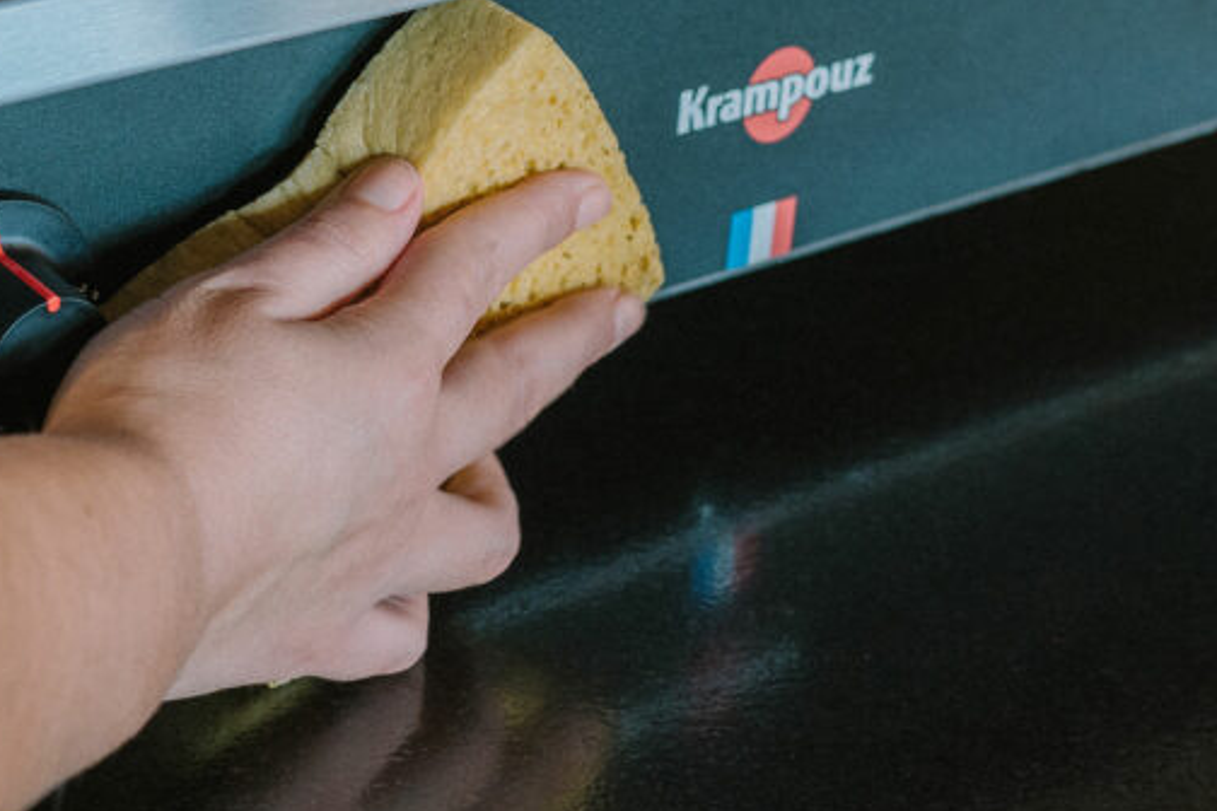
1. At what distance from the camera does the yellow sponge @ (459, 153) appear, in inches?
32.8in
